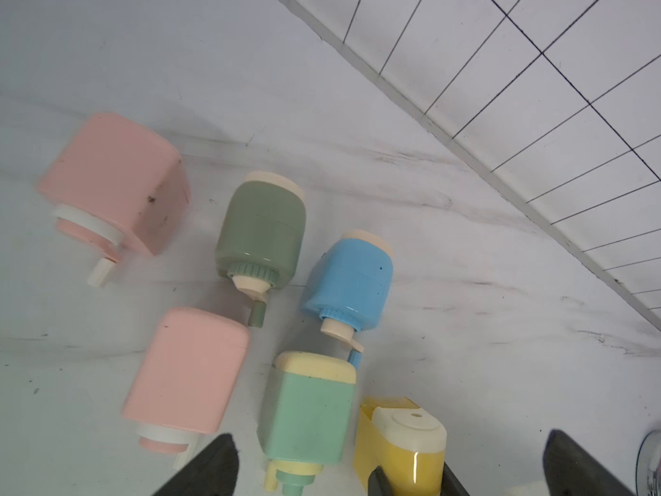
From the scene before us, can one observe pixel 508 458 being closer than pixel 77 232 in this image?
No

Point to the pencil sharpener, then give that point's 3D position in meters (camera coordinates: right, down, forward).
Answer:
(408, 452), at (0.053, 0.128, 0.205)

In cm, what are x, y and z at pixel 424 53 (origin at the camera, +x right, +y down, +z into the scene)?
(11.1, -21.0, 36.9)

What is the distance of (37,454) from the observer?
9.29 inches

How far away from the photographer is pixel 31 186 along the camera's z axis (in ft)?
0.896

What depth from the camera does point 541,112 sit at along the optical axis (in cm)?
34.8

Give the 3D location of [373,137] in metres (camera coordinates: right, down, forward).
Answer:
(0.053, -0.121, 0.380)

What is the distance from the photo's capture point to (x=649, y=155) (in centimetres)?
31.8

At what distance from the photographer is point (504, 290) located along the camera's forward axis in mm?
389

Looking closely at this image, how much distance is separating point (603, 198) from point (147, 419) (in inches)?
20.61

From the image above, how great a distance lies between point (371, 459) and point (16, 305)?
26.6 cm

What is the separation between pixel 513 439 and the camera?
344mm

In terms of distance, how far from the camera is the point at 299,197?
255 mm

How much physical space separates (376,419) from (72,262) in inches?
9.81

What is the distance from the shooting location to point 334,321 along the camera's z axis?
24.4 cm

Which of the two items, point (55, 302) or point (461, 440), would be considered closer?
point (55, 302)

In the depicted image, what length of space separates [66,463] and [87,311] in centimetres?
9.5

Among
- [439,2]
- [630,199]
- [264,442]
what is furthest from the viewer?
[630,199]
